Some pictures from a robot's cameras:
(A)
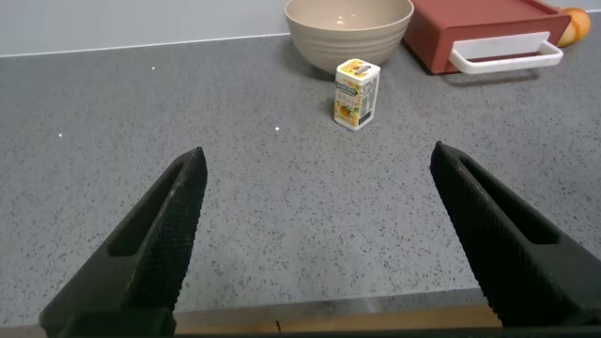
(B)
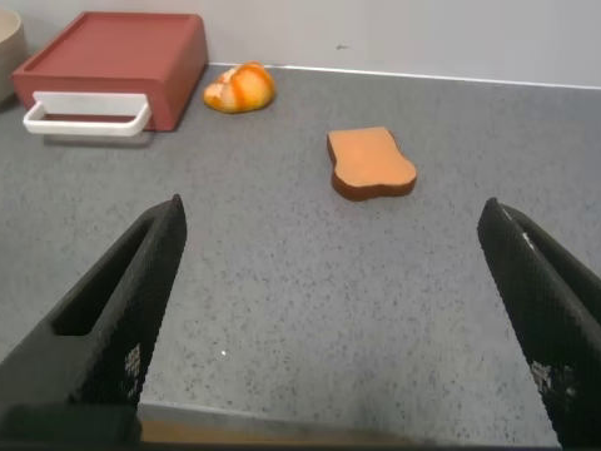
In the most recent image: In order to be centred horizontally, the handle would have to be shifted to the right.
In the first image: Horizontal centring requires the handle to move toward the left.
